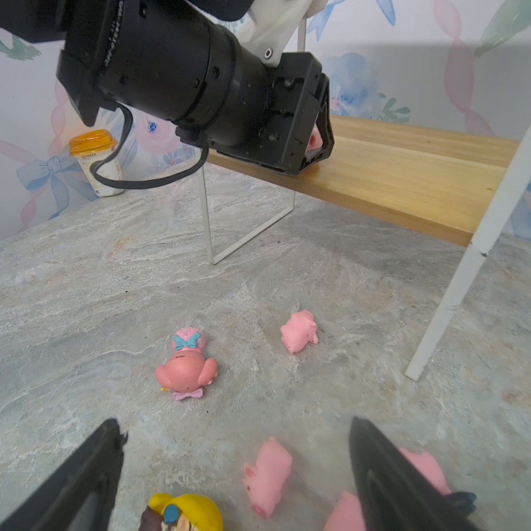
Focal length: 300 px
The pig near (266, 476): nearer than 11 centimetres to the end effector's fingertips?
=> Nope
